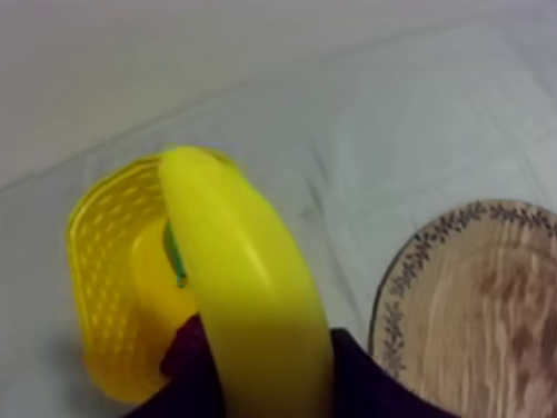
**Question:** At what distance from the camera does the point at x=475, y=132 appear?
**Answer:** About 51.6cm

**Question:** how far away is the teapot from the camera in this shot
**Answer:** Can't see any teapot

